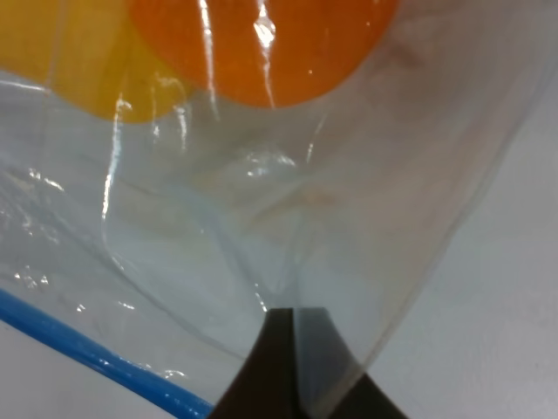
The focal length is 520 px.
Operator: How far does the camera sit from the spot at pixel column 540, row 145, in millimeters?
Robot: 129 mm
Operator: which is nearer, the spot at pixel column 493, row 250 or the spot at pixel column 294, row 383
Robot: the spot at pixel column 294, row 383
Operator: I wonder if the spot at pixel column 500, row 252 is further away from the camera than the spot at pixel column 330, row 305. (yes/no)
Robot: no
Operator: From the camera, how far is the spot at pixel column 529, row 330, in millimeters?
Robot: 136 mm
